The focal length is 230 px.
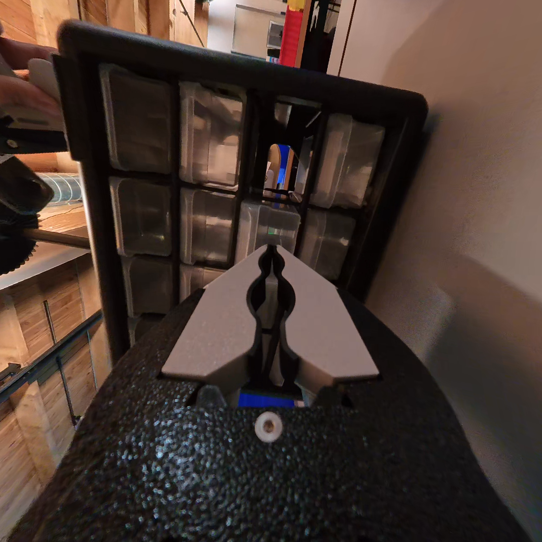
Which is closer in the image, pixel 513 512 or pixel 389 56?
pixel 513 512

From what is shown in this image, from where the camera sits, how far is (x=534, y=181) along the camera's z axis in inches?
3.14

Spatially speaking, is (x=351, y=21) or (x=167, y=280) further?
(x=351, y=21)

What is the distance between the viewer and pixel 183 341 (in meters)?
0.07

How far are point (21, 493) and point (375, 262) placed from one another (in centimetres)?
536.1

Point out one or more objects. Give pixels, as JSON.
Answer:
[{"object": "clear drawer", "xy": [268, 225]}]

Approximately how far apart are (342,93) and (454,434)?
0.514ft

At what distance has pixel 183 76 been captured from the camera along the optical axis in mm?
130

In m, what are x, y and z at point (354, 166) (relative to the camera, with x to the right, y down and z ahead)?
(0.057, -0.071, 0.154)

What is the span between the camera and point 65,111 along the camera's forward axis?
0.430 ft

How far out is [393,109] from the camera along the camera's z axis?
0.425 ft

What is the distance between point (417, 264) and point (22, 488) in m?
5.36

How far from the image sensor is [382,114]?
0.434 feet

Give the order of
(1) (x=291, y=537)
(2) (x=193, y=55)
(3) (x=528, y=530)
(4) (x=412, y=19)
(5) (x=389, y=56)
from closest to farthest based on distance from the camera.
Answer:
(1) (x=291, y=537) → (3) (x=528, y=530) → (2) (x=193, y=55) → (4) (x=412, y=19) → (5) (x=389, y=56)

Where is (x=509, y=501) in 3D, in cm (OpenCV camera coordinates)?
(7.6, 7.3, 7.2)

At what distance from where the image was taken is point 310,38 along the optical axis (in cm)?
139.9

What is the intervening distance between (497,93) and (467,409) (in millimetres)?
134

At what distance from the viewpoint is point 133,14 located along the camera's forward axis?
3261 millimetres
